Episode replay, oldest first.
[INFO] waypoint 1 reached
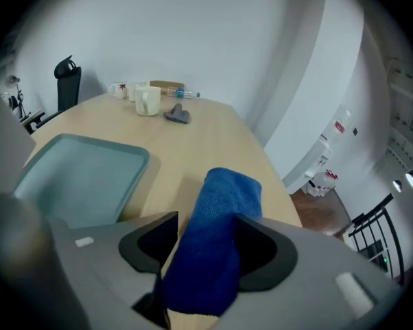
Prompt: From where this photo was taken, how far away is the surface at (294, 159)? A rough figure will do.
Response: 0.81 meters

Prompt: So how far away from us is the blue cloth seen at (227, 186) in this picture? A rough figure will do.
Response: 0.11 meters

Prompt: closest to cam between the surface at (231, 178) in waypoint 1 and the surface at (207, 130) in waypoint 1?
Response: the surface at (231, 178) in waypoint 1

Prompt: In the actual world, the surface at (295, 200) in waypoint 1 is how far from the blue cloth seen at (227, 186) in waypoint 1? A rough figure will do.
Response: 1.73 meters

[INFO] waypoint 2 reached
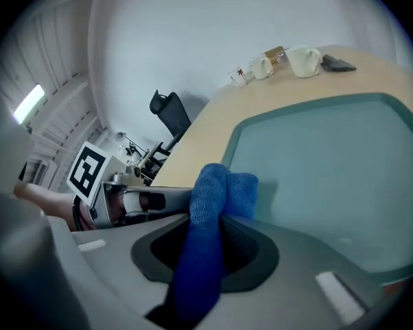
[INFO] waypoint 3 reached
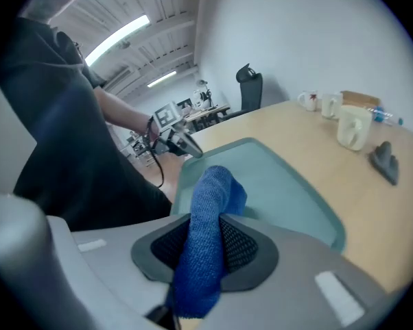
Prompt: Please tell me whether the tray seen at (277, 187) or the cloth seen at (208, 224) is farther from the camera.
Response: the tray

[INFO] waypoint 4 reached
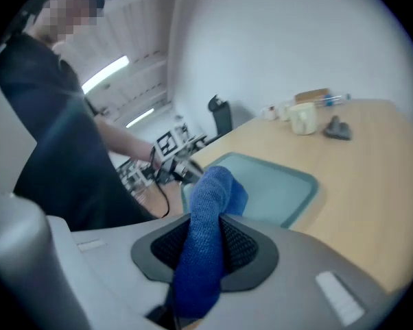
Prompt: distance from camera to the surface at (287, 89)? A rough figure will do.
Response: 0.58 meters

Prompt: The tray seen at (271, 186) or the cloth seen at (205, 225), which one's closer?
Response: the cloth

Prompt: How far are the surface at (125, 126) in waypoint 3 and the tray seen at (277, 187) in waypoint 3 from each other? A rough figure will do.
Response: 0.45 meters

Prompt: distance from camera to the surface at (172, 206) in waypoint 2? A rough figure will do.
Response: 0.12 meters

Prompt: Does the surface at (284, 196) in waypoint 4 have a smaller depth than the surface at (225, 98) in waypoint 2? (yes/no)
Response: yes

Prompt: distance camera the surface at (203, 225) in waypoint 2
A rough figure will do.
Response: 0.09 meters

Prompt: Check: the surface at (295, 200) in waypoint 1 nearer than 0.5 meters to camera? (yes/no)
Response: no

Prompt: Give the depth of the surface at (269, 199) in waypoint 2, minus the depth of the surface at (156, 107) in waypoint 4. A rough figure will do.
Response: -3.76 meters

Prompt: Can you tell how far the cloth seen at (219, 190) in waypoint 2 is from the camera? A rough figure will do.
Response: 0.12 meters

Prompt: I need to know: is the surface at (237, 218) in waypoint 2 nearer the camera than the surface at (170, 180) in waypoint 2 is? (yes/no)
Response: yes

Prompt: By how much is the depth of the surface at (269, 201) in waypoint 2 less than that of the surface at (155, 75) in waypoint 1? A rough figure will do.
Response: 0.49 meters

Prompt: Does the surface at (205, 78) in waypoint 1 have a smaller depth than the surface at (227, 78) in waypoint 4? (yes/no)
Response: yes

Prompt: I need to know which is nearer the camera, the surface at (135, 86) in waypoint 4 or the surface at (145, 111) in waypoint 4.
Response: the surface at (135, 86) in waypoint 4

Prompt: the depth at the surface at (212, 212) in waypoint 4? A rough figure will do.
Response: 0.10 meters

